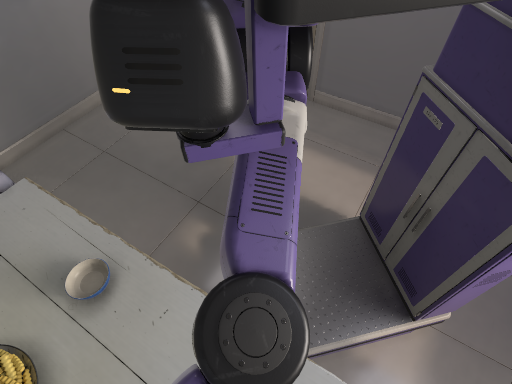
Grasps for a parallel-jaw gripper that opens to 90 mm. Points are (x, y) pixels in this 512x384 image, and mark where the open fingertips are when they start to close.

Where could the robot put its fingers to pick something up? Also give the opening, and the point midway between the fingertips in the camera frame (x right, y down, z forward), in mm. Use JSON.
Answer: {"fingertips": [[74, 305], [118, 276]], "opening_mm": 90, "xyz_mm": [-317, 197, 612]}

